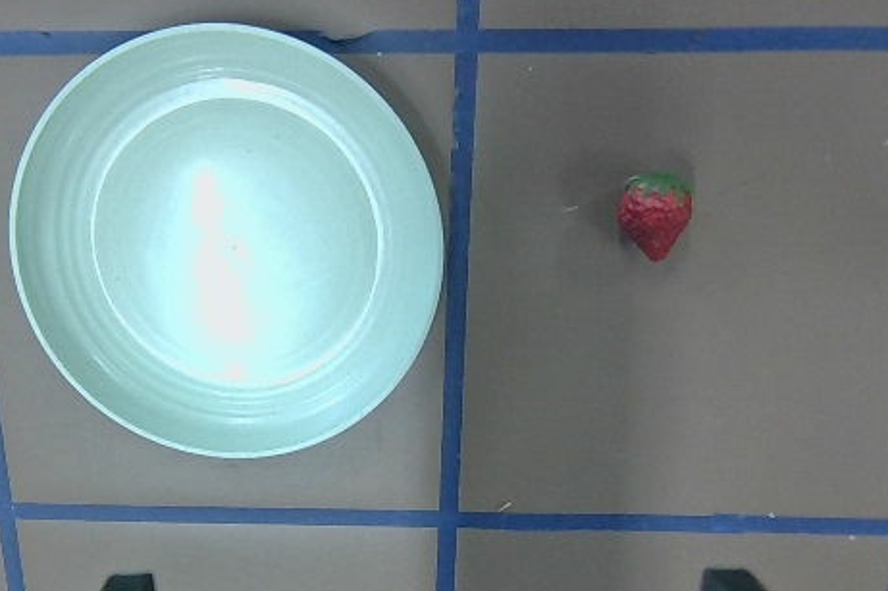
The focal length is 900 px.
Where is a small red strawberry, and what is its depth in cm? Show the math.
Position in the image: (657, 201)
Edges: (633, 240), (675, 175)
Apparent span = √((675 − 633)² + (240 − 175)²) = 77 px
Physical span ≈ 3.5 cm
Distance from the camera = focal length × physical span / apparent span = 900 × 3.5 / 77 = 40.9 cm
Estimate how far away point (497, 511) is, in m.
0.472
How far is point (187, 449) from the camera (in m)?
0.439
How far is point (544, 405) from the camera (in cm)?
45.1
